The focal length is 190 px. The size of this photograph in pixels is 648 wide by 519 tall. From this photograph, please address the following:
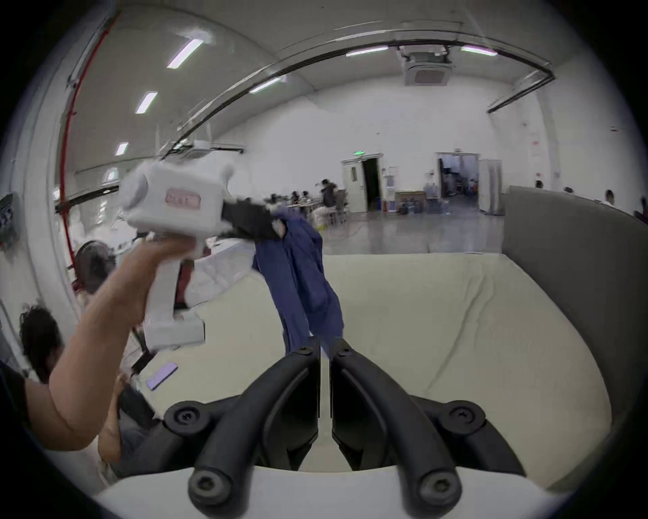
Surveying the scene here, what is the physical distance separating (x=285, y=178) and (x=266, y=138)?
2.126 meters

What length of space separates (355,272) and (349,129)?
6.971 meters

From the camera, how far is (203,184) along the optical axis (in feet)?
0.517

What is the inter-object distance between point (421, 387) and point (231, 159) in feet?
34.866

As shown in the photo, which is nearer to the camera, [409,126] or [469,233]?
[469,233]

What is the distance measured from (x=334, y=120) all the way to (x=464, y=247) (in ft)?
21.130

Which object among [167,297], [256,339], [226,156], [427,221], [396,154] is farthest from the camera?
[226,156]

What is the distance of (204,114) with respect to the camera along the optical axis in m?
4.802

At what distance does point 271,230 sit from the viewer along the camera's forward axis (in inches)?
10.03

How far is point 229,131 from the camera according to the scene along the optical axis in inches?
295.37

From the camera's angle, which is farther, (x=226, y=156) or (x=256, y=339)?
(x=226, y=156)

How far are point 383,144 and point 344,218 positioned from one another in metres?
3.244

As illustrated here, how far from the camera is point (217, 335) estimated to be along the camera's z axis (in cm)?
75.5

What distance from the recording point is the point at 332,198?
495.6 cm

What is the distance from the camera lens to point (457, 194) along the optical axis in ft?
20.240

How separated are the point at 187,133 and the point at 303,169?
4644 millimetres

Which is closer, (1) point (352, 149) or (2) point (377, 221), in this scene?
(2) point (377, 221)

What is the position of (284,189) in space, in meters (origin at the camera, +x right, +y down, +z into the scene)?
(-1.744, -3.068, 7.900)

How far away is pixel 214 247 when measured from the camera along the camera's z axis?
1435 mm

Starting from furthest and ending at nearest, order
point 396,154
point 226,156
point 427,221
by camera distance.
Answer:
point 226,156 → point 396,154 → point 427,221

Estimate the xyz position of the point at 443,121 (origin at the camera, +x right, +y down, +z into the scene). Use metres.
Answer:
(4.232, -4.894, 4.731)

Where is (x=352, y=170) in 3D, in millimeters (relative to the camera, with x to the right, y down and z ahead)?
(1084, -3377, 6689)

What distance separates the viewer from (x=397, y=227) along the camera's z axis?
4374 millimetres
